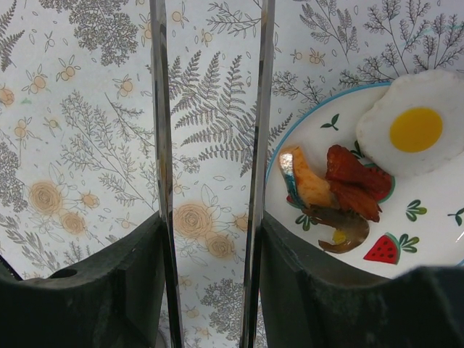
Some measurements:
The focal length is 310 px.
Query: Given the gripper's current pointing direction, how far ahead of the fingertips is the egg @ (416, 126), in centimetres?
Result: 11.7 cm
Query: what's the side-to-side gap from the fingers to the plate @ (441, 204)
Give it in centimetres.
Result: 21.4 cm right
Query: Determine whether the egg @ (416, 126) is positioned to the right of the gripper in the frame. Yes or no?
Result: Yes
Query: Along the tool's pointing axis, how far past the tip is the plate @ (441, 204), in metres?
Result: 0.085 m
